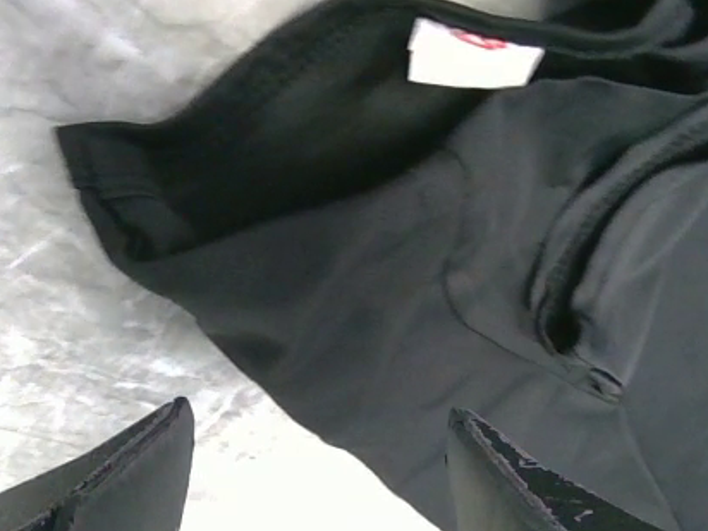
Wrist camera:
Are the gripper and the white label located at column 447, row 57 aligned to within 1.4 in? No
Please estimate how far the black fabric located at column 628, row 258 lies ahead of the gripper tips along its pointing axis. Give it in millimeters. 100 mm from the fingertips.
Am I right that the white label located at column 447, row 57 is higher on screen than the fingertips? Yes.
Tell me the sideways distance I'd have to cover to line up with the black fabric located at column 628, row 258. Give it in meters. Something like 0.109 m right.
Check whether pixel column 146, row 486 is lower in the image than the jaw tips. Yes.
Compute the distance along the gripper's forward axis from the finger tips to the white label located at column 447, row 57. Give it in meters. Around 0.083 m forward.
